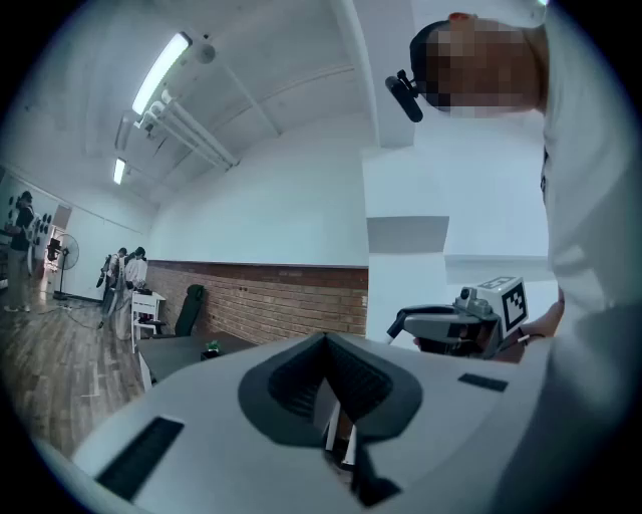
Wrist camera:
viewer distance to the spot at 380,260: 0.792 m
the spot at 196,159 z-depth: 1.862 m
farthest of the spot at 292,241 and the spot at 205,201: The spot at 205,201
distance camera to the spot at 204,248: 1.478 m
the spot at 196,159 to the spot at 378,185 straight line: 2.979 m
measured depth of the spot at 378,185: 0.738 m
